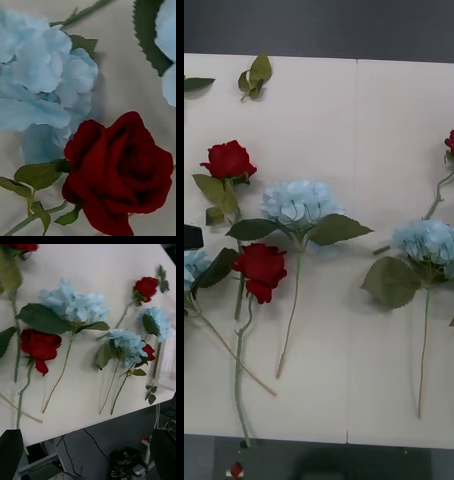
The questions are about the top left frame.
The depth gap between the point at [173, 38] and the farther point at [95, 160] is 46 mm.
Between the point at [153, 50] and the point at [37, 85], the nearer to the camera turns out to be the point at [153, 50].
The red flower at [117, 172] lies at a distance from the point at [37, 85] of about 92 mm.
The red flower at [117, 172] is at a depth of 235 mm.
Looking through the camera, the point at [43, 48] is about 276 mm away.
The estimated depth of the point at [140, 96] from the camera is 294 mm.
